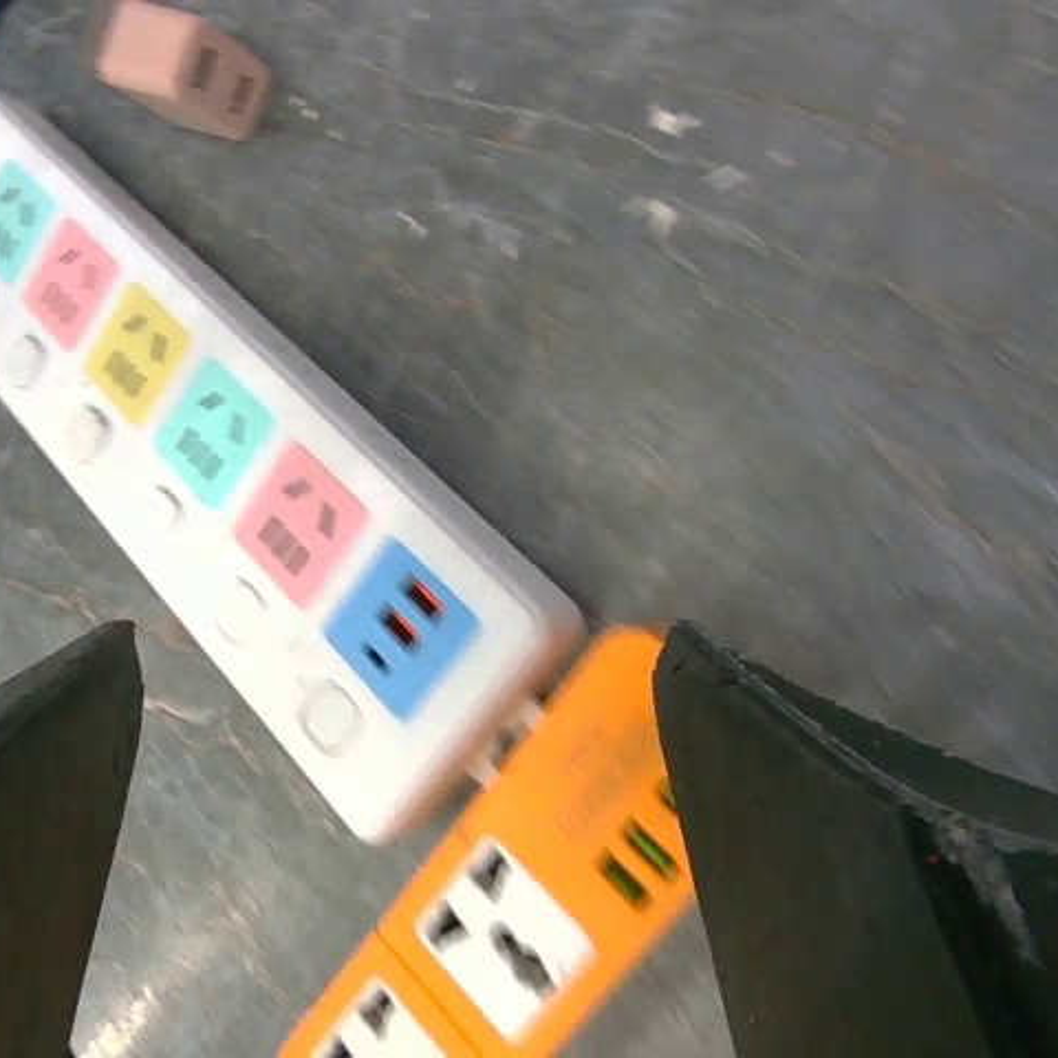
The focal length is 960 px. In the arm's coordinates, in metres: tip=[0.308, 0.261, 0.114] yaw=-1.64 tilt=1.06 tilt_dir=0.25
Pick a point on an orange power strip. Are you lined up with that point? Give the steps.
Orange power strip: at (545, 898)
Spot straight below the gripper: (595, 632)
Offset right in the image ~ -0.006 m
Offset up in the image ~ -0.060 m
Image right, in the arm's axes = (cos(yaw), sin(yaw)) = (cos(-1.64), sin(-1.64)) = (-0.069, -0.998)
Image up, in the arm's axes = (-sin(yaw), cos(yaw)) = (0.998, -0.069)
Move = offset right * image right + offset up * image up = -0.006 * (-0.069, -0.998) + (-0.060) * (0.998, -0.069) = (-0.059, 0.010) m
Goal = tip + move = (0.308, 0.261) + (-0.059, 0.010) = (0.249, 0.271) m
Distance to move = sqrt((-0.059)**2 + 0.010**2) = 0.060 m
Lined up (within 0.02 m)? 0.060 >= 0.02, so no
